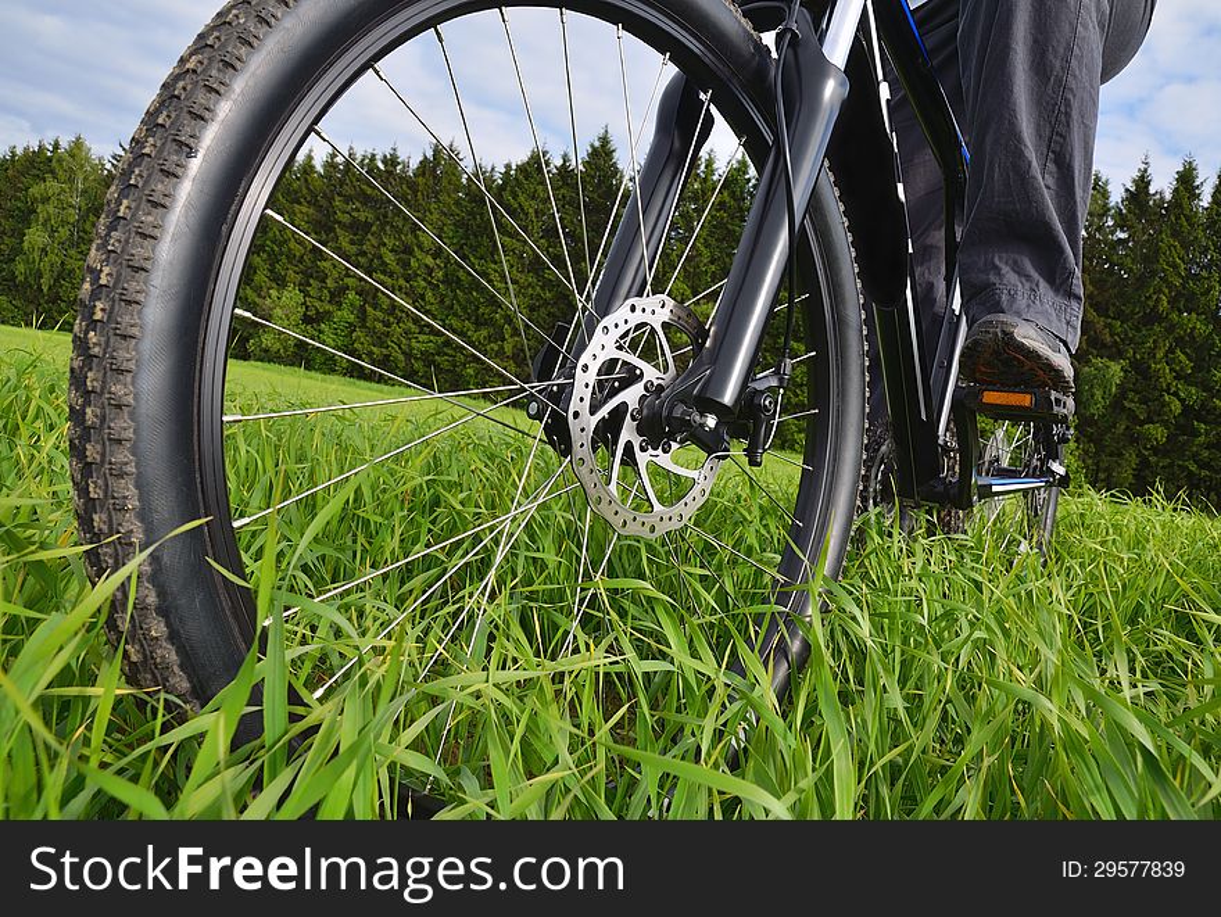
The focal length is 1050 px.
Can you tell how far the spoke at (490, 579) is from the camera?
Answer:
About 70 cm.
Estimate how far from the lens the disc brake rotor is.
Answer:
About 73 cm.
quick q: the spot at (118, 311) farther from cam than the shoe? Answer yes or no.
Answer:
No.
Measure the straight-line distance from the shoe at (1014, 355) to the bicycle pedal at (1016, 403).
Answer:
About 7 cm.
